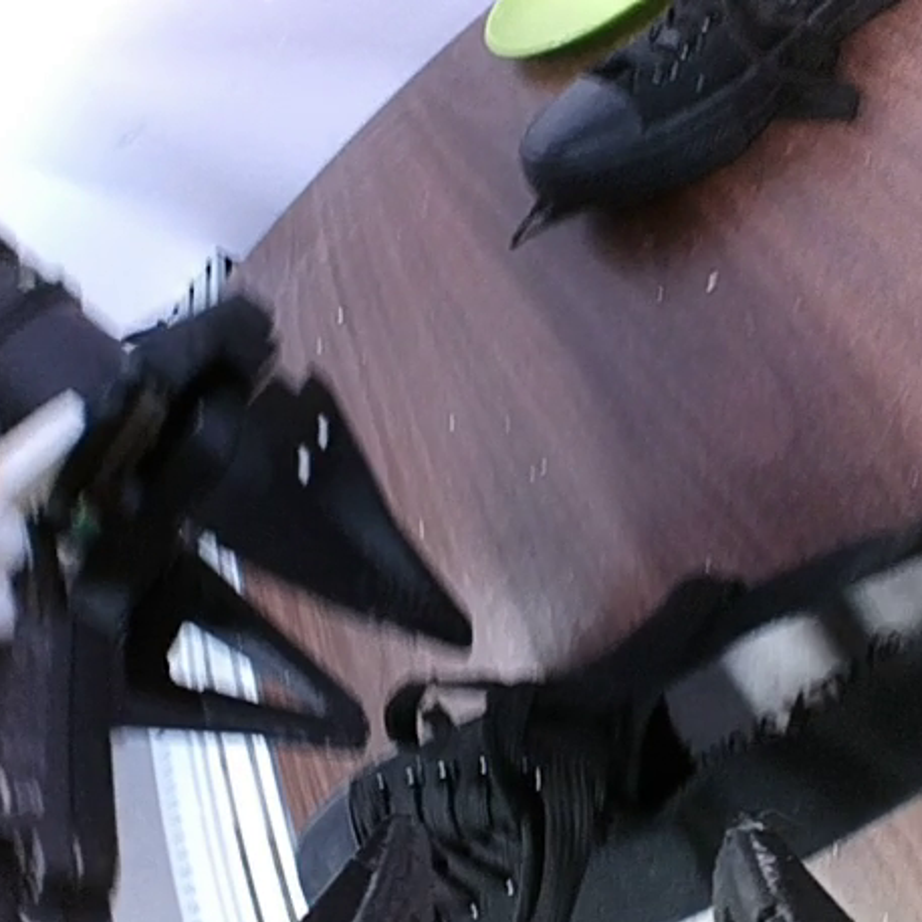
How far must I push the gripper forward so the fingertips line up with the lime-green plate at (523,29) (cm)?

Around 39.8 cm

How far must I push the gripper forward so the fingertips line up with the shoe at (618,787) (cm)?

Around 3.8 cm

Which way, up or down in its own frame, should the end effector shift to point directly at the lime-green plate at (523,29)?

Up

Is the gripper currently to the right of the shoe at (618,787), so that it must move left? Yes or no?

No

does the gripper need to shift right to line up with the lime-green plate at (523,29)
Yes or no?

No

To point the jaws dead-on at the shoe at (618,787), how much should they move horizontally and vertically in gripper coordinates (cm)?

Right: 1.1 cm, down: 3.1 cm

